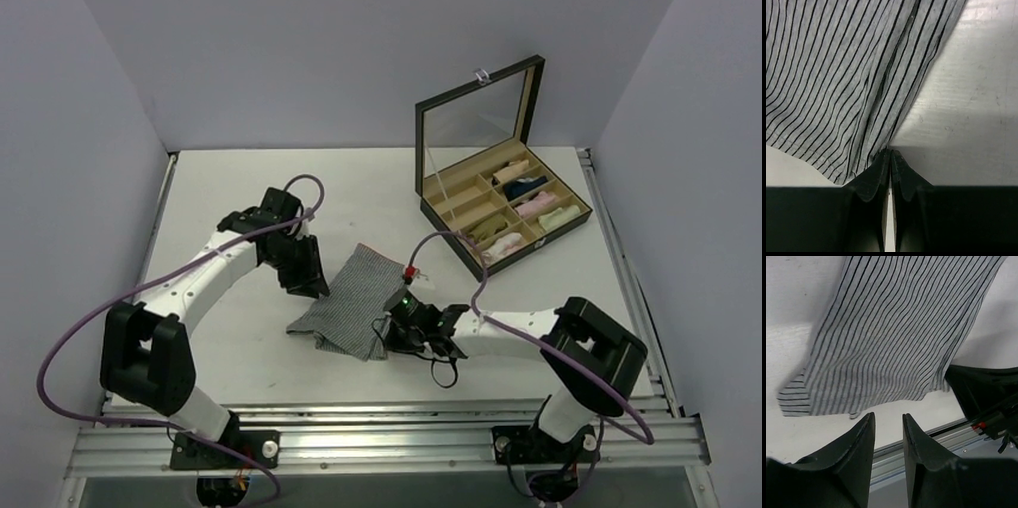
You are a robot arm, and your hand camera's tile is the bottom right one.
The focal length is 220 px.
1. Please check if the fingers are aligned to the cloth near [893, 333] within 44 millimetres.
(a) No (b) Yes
(b) Yes
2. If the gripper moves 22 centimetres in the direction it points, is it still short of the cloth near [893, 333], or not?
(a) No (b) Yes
(a) No
